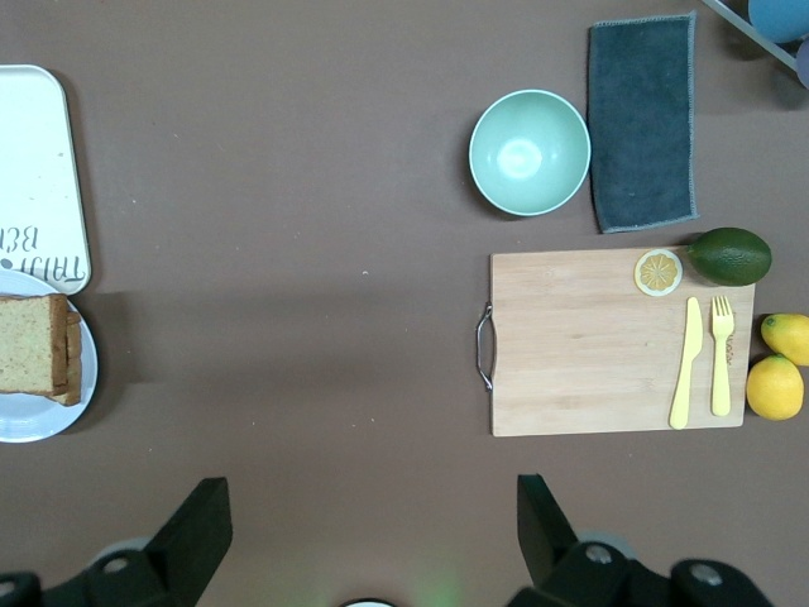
Query: teleop here, will the round mint-green bowl at [529, 146] fit between the pads at 6.1 centimeters open?
(a) Yes (b) No
Result: (b) No
Query: what depth is the round mint-green bowl at [529, 146] at
(a) 56.8 centimeters (b) 29.9 centimeters
Result: (a) 56.8 centimeters
Query: How far is the slice at [32, 321] to the round mint-green bowl at [529, 146]?
(a) 60.0 centimeters (b) 187.7 centimeters (c) 332.0 centimeters (d) 106.1 centimeters
Result: (a) 60.0 centimeters
Query: How far away does the plate at [29, 417] sit from the point where this was shot?
(a) 255.7 centimeters (b) 60.8 centimeters (c) 98.1 centimeters (d) 158.4 centimeters
Result: (b) 60.8 centimeters
